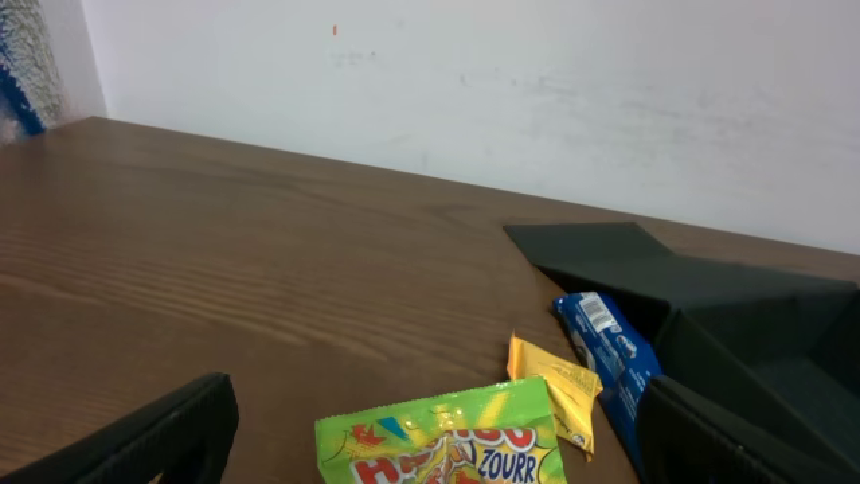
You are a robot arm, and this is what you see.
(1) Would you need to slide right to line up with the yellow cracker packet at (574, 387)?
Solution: yes
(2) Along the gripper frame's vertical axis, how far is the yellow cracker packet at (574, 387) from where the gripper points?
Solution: down by 0.136 m
